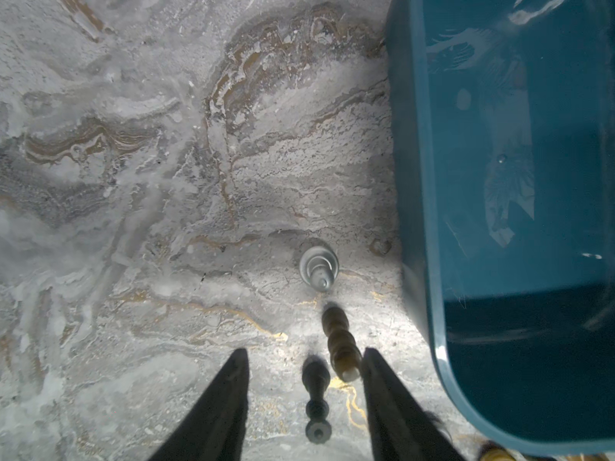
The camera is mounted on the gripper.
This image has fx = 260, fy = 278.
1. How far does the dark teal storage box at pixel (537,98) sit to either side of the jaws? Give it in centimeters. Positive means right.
14.4
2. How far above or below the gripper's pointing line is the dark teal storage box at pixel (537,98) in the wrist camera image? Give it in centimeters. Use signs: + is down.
-7.8
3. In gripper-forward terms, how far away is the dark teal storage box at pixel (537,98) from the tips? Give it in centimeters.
11.4
